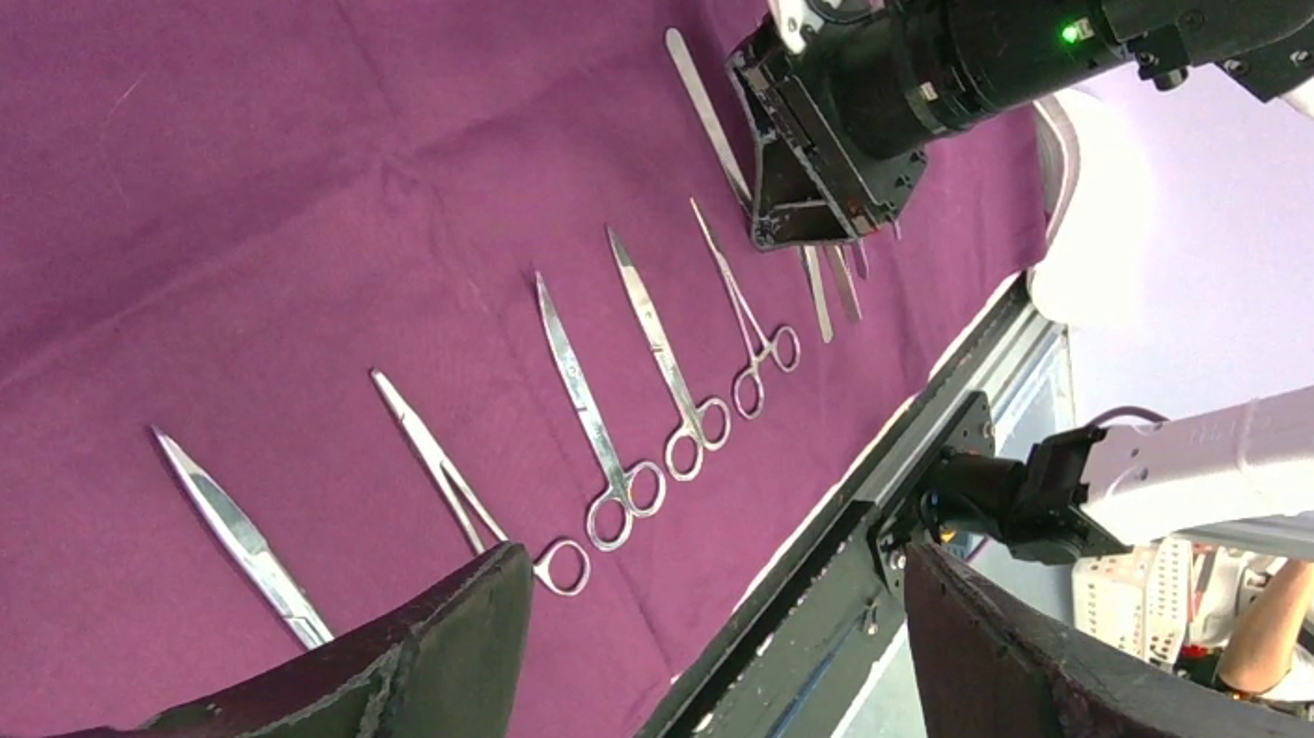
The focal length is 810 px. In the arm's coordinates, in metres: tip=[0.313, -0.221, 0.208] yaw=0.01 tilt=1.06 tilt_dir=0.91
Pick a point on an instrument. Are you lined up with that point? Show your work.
Instrument: pixel (455, 492)
Where the gripper would land if lowered straight down: (300, 458)
Offset right in the image ≈ 0.060 m
Offset up in the image ≈ -0.020 m
Image right, in the arm's axes = (cos(yaw), sin(yaw)) = (cos(0.01), sin(0.01)) = (1.000, 0.010)
Image up, in the arm's axes = (-sin(yaw), cos(yaw)) = (-0.010, 1.000)
Move = offset right × image right + offset up × image up = 0.060 × (1.000, 0.010) + (-0.020) × (-0.010, 1.000) = (0.060, -0.019) m
New position = tip + move = (0.313, -0.221) + (0.060, -0.019) = (0.373, -0.240) m
Length of the move = √(0.060² + (-0.019)²) = 0.063 m
Lined up (within 0.02 m)? 0.063 ≥ 0.02, so no
